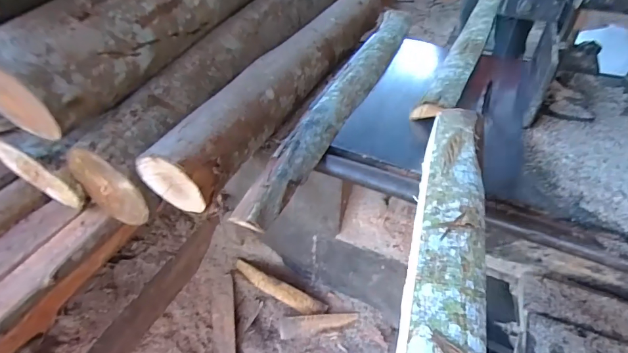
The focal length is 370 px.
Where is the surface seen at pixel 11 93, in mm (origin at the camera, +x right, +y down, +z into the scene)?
(-565, -156, 689)

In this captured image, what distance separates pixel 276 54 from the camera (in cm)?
109.1

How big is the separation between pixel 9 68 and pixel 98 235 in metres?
0.46

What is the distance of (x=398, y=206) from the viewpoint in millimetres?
1081

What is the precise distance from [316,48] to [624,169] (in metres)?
0.83

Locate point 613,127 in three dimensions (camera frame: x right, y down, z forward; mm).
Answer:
(733, -119, 899)

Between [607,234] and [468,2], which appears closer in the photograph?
[607,234]

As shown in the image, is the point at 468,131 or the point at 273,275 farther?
the point at 273,275

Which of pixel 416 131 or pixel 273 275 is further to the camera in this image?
pixel 273 275

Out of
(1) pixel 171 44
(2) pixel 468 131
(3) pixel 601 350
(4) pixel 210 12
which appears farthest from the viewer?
(4) pixel 210 12

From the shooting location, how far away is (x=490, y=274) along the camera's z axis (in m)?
1.03

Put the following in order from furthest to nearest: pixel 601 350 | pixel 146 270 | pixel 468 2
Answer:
pixel 468 2 → pixel 146 270 → pixel 601 350

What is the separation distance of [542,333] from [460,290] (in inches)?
18.09

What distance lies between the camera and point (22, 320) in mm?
848

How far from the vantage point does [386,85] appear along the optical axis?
106.4 cm

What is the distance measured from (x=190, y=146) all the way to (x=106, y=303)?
587 millimetres

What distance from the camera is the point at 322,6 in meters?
1.36

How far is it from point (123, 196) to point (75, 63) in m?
0.32

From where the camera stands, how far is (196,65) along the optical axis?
984 mm

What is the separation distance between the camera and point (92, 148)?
2.587 ft

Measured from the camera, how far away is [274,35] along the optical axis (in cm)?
116.5

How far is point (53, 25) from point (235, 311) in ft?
3.22

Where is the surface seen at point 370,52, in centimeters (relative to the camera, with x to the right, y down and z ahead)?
(17.9, -39.0, 115.0)
